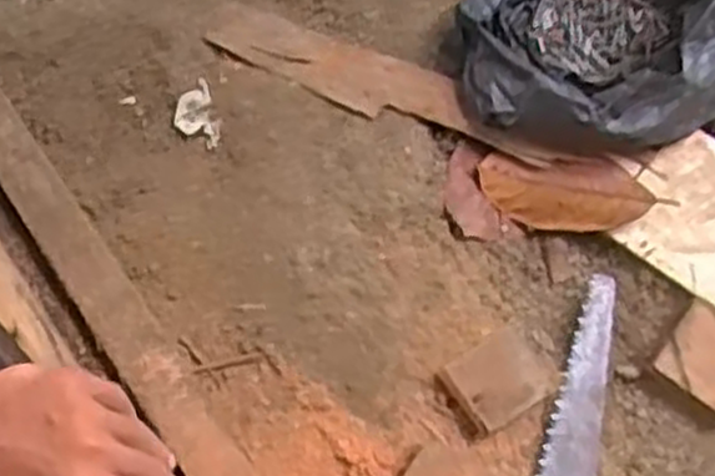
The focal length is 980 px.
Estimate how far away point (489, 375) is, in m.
0.644
